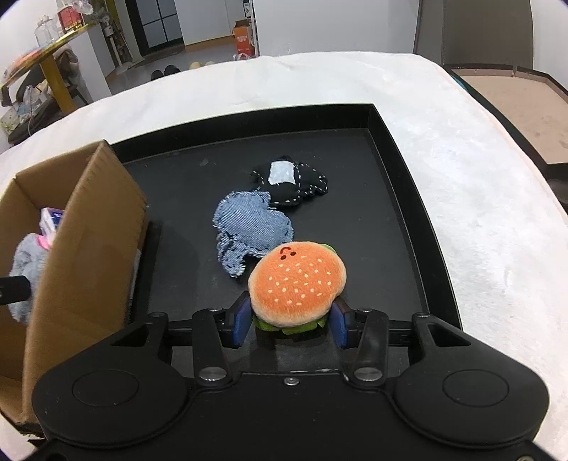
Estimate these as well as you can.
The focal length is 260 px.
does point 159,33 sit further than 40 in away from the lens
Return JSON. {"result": true}
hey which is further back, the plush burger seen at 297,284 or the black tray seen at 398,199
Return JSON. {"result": "black tray"}
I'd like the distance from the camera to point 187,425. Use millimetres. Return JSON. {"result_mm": 39}
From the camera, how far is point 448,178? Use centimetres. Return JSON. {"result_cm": 23.5}
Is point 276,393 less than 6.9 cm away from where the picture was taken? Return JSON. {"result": true}
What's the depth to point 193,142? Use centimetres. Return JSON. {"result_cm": 27.7}
